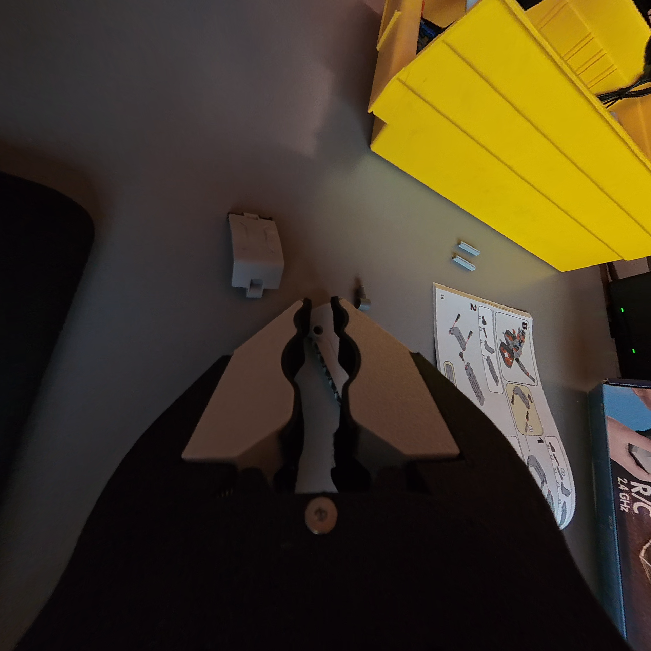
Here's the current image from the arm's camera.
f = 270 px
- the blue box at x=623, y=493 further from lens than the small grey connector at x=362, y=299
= yep
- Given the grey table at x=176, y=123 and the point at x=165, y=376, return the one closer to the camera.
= point at x=165, y=376
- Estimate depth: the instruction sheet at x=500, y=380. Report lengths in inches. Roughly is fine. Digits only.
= 9
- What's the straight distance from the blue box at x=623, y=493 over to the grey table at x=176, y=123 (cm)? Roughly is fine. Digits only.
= 40
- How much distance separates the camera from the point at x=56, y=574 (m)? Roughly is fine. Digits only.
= 0.10
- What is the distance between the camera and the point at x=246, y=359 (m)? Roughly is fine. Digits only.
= 0.09
